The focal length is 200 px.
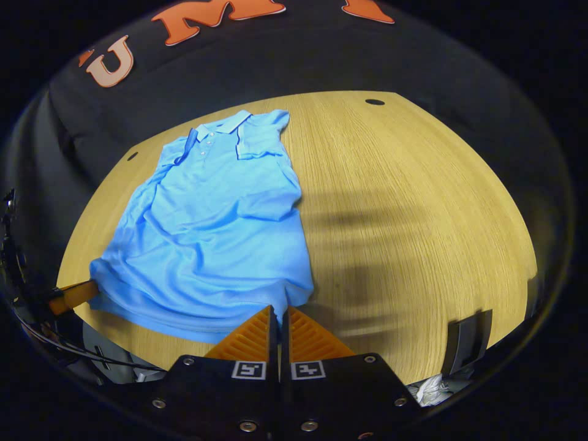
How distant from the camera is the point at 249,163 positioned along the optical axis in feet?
0.98

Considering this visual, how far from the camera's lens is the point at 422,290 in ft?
0.49

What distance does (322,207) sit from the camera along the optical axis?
0.738 ft

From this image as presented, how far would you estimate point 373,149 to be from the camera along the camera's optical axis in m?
0.28

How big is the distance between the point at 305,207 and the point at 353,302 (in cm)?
13.1

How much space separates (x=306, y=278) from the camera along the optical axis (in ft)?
0.58

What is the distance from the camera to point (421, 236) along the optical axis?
181 mm

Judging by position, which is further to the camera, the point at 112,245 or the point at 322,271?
the point at 112,245

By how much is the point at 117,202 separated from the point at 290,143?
17.41 inches

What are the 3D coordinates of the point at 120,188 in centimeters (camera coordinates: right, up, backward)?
(-47.4, 10.6, -37.4)

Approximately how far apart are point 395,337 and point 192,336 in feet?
0.65

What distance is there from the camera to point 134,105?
0.41 meters

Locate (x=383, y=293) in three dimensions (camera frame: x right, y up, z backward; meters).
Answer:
(0.085, -0.075, -0.156)

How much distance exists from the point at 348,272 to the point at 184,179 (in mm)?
320

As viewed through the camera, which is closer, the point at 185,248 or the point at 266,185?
the point at 185,248

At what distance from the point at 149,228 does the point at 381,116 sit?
52.0 cm

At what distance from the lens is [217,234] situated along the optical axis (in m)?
0.23

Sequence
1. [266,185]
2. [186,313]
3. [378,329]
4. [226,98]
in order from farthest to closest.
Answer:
[226,98] > [266,185] > [186,313] > [378,329]

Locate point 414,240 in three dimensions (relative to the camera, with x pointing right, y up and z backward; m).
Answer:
(0.130, -0.023, -0.181)

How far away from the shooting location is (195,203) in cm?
26.7

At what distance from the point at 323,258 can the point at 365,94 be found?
1.941 feet

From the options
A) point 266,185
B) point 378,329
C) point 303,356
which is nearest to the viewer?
point 303,356

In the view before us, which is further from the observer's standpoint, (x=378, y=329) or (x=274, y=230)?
(x=274, y=230)
